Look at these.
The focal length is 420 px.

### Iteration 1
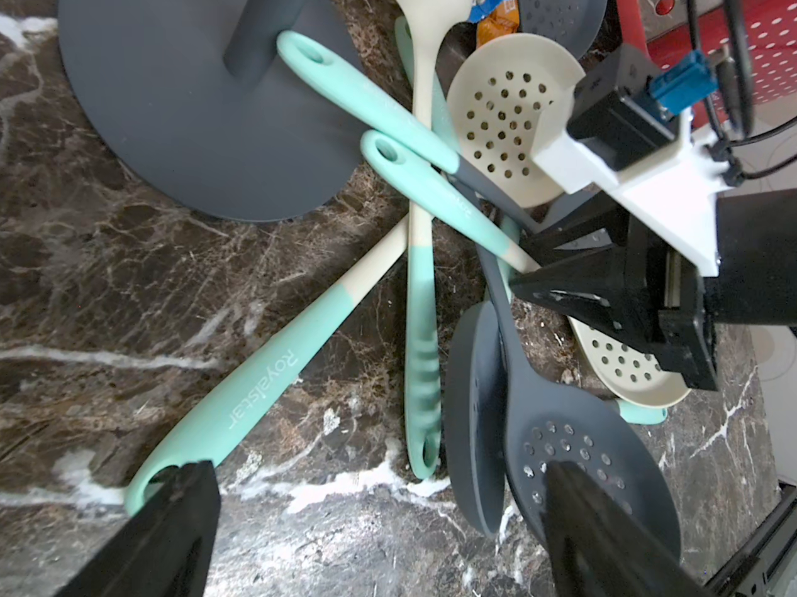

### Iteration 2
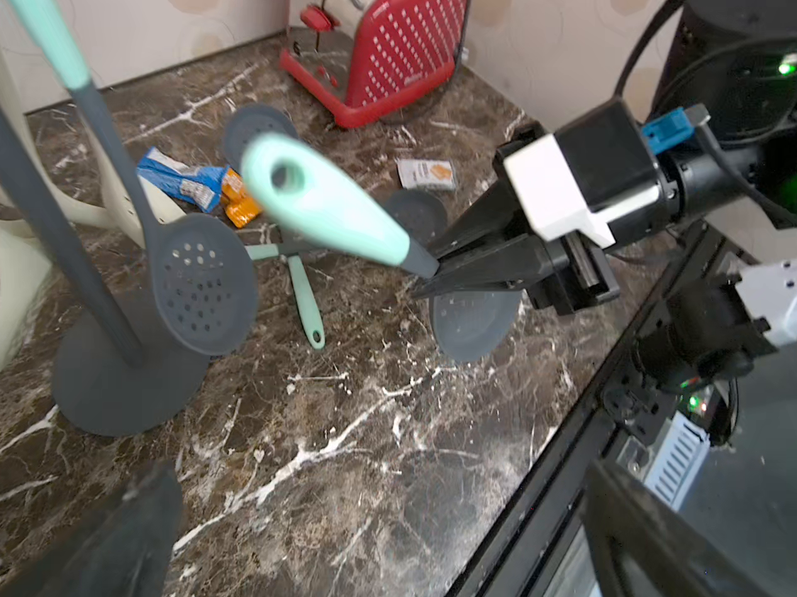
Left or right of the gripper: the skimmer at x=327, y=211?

left

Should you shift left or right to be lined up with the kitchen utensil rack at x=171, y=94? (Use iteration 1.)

left

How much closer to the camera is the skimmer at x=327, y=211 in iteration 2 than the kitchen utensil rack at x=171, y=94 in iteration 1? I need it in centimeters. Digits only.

5.3

